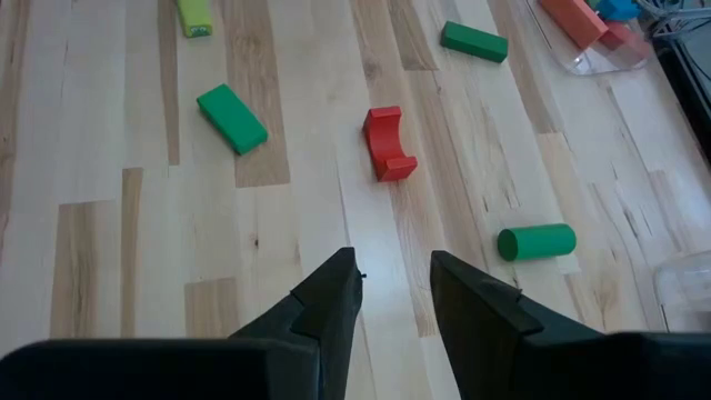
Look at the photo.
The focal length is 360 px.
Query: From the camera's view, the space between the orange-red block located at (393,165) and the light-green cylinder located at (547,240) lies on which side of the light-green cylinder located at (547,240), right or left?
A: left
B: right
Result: A
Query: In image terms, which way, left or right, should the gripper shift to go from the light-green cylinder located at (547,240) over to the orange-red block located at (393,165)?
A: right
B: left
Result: B
